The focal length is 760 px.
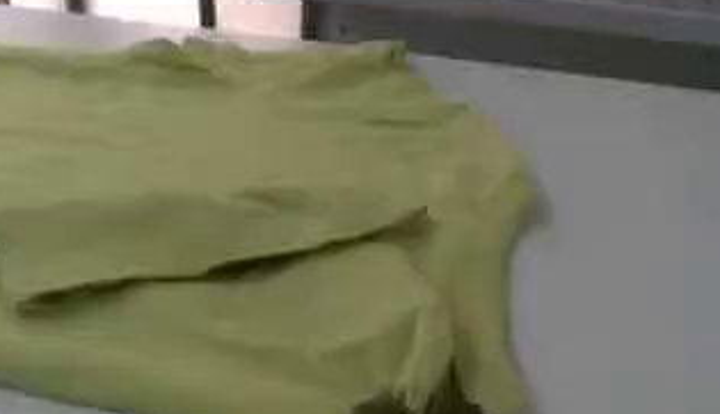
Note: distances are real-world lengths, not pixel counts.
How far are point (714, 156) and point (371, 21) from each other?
1.078 metres

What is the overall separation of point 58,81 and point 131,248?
0.218 m

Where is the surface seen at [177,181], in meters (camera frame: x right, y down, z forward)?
(-0.084, -0.011, 0.359)

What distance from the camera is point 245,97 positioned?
1.496 ft

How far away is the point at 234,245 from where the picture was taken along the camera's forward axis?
303mm

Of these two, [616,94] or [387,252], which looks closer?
[387,252]

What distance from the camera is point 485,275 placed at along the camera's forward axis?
29.2cm

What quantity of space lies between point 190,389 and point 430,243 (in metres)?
0.122

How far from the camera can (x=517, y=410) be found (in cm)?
22.8

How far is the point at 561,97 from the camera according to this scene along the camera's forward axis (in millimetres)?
481

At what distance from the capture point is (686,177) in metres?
0.386

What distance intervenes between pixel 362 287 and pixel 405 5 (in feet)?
2.724

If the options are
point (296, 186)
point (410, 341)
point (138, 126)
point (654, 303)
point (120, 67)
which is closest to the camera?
point (410, 341)

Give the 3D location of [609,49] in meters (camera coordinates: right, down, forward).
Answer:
(0.434, -0.273, 1.314)

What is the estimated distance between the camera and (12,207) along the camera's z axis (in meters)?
0.320

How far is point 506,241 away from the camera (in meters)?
0.316

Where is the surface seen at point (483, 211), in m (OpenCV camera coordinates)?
(0.055, 0.002, 0.337)

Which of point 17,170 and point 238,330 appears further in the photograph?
point 17,170

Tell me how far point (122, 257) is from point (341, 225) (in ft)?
0.287

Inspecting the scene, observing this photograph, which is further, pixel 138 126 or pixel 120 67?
pixel 120 67

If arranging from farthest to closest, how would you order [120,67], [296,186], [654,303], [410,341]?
1. [120,67]
2. [296,186]
3. [654,303]
4. [410,341]

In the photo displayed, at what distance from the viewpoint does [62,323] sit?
26.3 centimetres

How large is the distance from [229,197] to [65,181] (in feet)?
0.283
